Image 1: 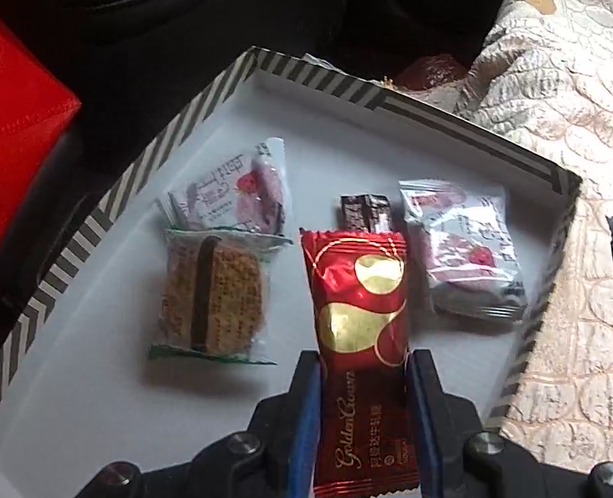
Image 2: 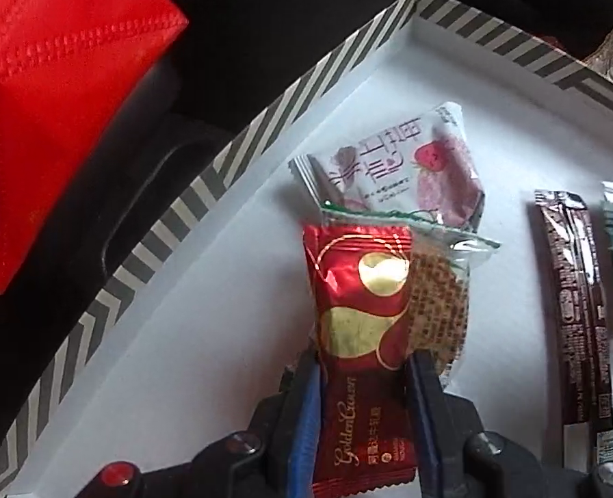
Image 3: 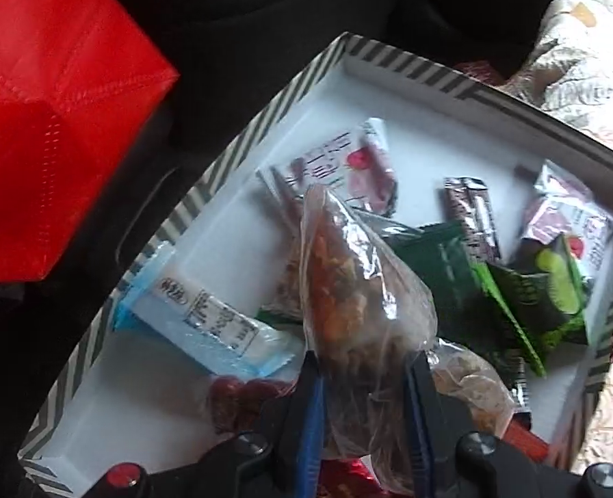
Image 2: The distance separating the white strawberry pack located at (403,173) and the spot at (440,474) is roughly 11.8 cm.
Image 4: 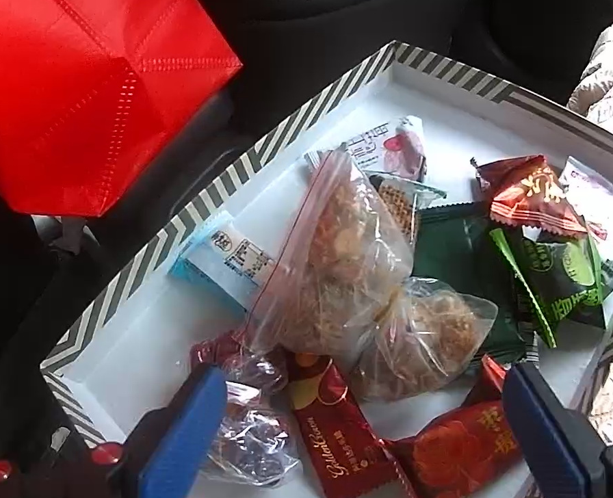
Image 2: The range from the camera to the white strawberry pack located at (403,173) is 16.0 cm.
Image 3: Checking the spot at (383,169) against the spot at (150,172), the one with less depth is the spot at (383,169).
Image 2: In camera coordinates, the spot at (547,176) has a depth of 17.0 cm.
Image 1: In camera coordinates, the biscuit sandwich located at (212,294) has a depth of 18.8 cm.
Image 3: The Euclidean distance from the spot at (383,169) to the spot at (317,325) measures 13.2 cm.
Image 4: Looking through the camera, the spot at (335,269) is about 16.7 cm away.
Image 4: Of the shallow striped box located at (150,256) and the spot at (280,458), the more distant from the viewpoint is the shallow striped box located at (150,256).
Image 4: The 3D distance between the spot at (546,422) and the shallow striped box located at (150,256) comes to 20.8 cm.
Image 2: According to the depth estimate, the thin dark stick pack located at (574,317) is 13.7 cm from the camera.
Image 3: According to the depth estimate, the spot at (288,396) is 10.0 cm from the camera.
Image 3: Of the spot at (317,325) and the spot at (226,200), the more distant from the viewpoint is the spot at (226,200).
